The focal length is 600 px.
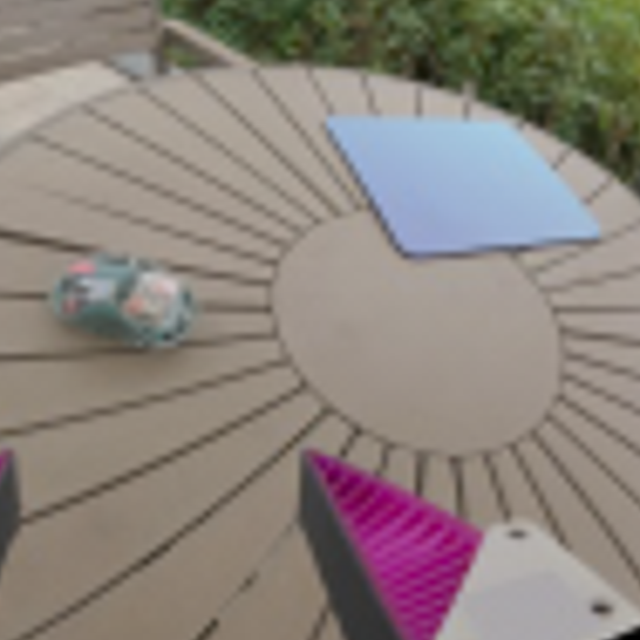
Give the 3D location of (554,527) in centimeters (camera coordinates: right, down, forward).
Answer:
(16.3, 13.9, 35.5)

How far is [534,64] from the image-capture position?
160.2 cm

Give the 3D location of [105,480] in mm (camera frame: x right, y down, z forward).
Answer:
(-113, 91, 307)

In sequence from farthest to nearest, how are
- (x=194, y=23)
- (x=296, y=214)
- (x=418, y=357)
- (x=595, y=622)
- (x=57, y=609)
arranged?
(x=194, y=23) → (x=296, y=214) → (x=418, y=357) → (x=57, y=609) → (x=595, y=622)

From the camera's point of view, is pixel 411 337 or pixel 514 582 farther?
pixel 411 337

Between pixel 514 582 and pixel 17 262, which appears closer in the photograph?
pixel 514 582

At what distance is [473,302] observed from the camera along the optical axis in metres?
0.471

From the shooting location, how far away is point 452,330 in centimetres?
44.7

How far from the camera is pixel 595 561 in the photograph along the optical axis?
33.8 centimetres

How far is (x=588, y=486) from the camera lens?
0.377 m

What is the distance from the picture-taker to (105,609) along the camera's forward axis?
0.260 m

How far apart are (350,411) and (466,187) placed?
0.300 meters

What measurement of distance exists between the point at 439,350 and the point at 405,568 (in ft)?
1.081

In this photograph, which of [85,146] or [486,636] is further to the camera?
[85,146]

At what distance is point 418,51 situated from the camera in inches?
72.65

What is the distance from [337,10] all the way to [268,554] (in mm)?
2009

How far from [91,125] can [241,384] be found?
0.327 m

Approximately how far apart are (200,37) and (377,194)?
67.6 cm

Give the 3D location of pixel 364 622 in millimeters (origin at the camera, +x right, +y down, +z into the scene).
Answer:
(12, 57, 103)

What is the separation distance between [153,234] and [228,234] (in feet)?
0.195

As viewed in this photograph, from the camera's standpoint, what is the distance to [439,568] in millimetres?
107

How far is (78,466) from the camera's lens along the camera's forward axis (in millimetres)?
308

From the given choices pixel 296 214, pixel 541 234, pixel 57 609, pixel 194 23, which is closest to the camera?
pixel 57 609
